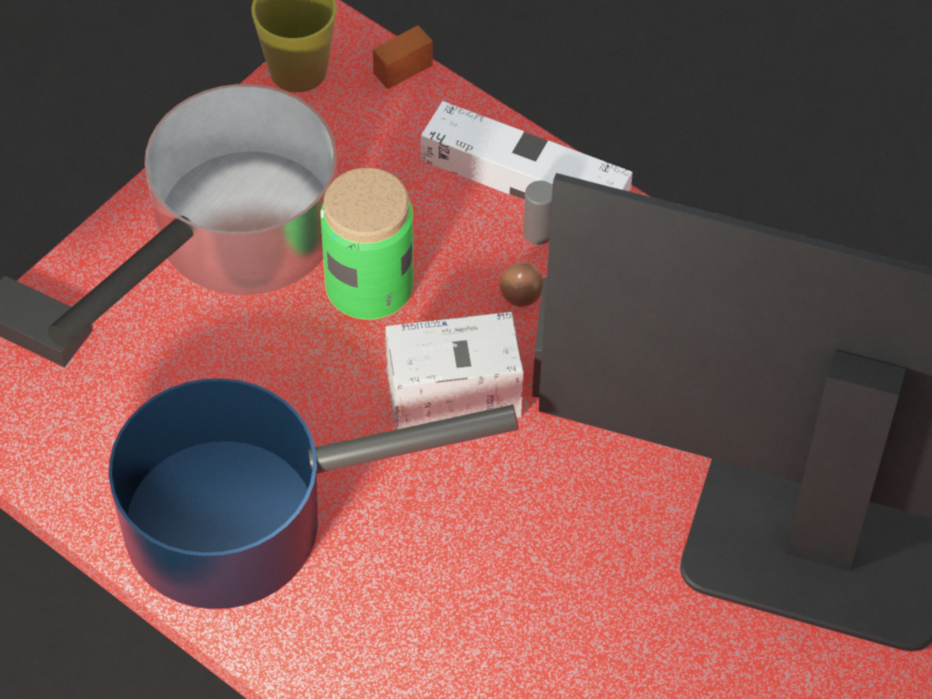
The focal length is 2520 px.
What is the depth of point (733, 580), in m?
2.095
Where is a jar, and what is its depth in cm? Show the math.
Pixel: (368, 243)
Endpoints: (322, 243), (412, 243)
Size in the image = 412 - 322 = 90 px
Actual size ≈ 7.8 cm
Distance = focal length * actual size / size in the image = 2520 * 7.8 / 90 = 218.4 cm
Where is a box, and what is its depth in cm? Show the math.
Pixel: (34, 320)
Endpoints: (25, 349), (50, 297)
Size in the image = sqrt((50 - 25)^2 + (349 - 297)^2) = 58 px
Actual size ≈ 5.1 cm
Distance = focal length * actual size / size in the image = 2520 * 5.1 / 58 = 221.6 cm
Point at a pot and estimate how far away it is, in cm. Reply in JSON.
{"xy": [240, 485], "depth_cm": 214.8}
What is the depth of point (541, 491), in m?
2.153
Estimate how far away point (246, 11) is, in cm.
348.8
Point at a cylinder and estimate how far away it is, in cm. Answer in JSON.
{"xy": [537, 212], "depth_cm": 225.8}
